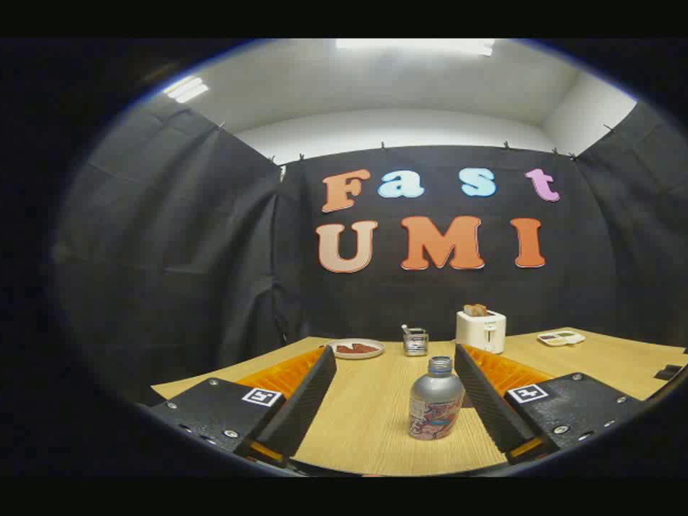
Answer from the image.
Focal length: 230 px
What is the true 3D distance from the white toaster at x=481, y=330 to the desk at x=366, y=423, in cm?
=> Going straight from the white toaster at x=481, y=330 to the desk at x=366, y=423 covers 42.3 cm.
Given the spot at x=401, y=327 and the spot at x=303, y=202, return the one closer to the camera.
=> Looking at the spot at x=401, y=327 and the spot at x=303, y=202, what sits nearer the lens is the spot at x=401, y=327.
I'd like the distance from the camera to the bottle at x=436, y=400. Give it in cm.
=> From where the picture was taken, the bottle at x=436, y=400 is about 20.6 cm away.
